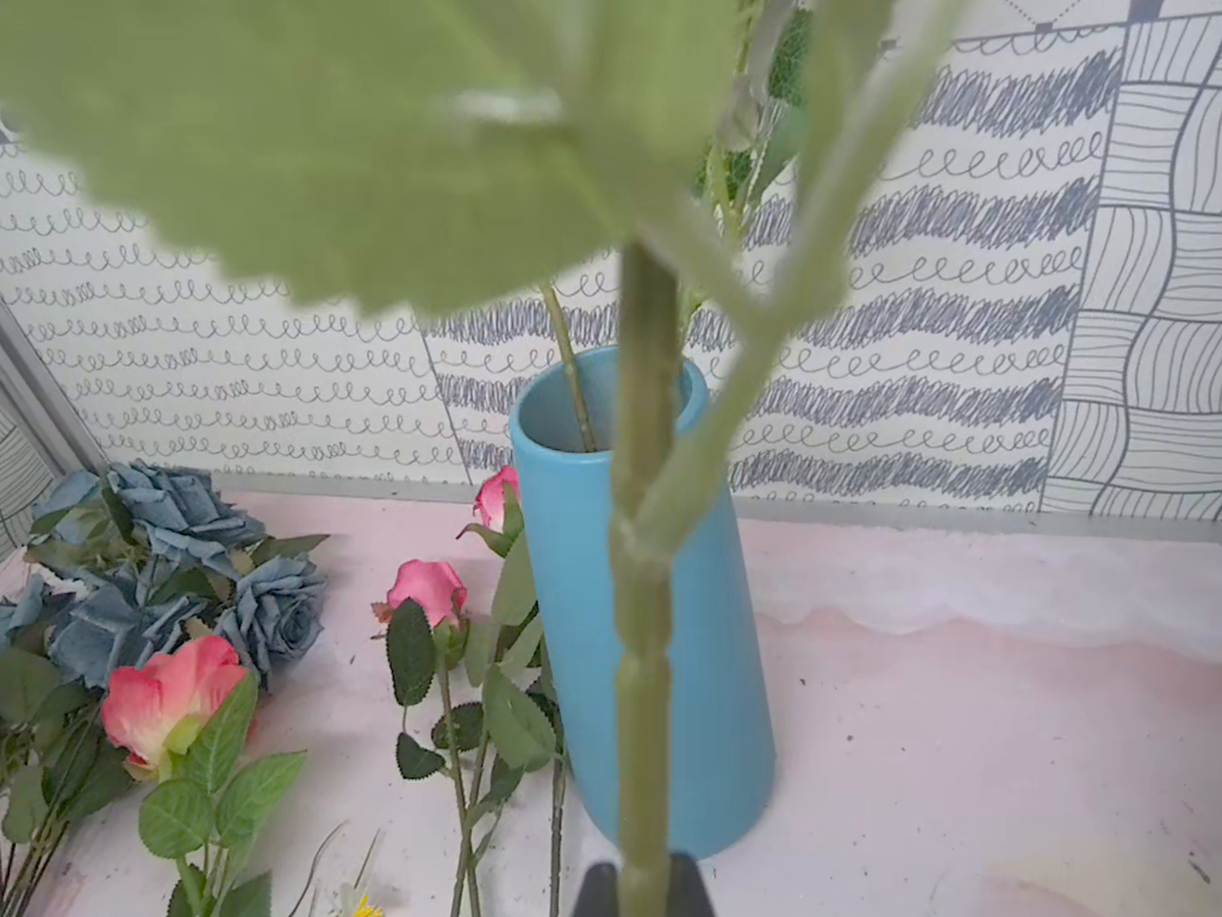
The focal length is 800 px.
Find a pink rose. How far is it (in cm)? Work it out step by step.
Location: (166, 694)
Opposite edges: (130, 668), (203, 724)
Span in the image = sqrt((203 - 130)^2 + (724 - 668)^2) = 92 px
True span: about 4.9 cm
Distance from the camera = focal length * true span / span in the image = 800 * 4.9 / 92 = 42.6 cm
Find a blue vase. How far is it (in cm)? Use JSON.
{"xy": [722, 724], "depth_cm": 32.8}
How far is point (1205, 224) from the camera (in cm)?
40.2
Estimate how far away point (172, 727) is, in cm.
41.7
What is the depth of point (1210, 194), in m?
0.394
